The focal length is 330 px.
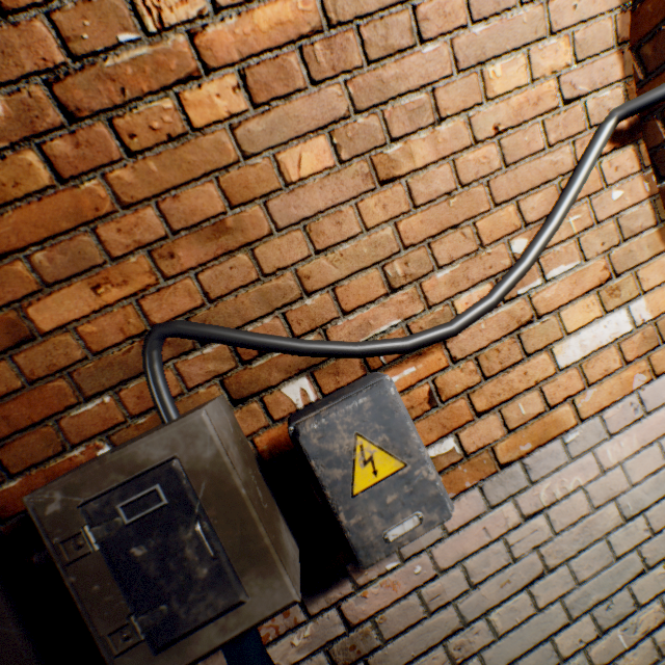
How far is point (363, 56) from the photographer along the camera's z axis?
83cm

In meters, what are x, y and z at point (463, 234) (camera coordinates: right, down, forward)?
(0.39, -0.29, 0.99)

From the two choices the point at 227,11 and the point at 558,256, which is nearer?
the point at 227,11

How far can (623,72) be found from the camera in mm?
1020

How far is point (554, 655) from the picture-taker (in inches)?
41.6

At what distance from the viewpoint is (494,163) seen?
0.98 metres

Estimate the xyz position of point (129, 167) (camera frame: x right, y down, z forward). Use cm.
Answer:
(-47, -38, 77)

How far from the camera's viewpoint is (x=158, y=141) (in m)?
0.77

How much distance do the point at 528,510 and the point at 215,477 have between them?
97 cm

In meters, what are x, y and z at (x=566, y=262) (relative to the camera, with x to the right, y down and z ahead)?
(0.74, -0.22, 1.05)

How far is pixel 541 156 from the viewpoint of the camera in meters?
1.01

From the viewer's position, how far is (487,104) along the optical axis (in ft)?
3.10

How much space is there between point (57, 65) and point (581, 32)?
1351 mm

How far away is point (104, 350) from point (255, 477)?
1.62 ft

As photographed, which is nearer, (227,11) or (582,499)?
(227,11)

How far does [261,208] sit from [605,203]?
1079mm

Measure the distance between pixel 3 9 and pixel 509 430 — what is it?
1.55 meters

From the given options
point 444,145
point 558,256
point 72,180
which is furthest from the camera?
point 558,256

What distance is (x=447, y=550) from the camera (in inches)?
39.9

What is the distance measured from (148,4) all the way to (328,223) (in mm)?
575

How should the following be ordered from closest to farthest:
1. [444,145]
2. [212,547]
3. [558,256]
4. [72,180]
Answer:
1. [212,547]
2. [72,180]
3. [444,145]
4. [558,256]

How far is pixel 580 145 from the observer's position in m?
1.03

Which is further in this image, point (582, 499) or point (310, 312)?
point (582, 499)
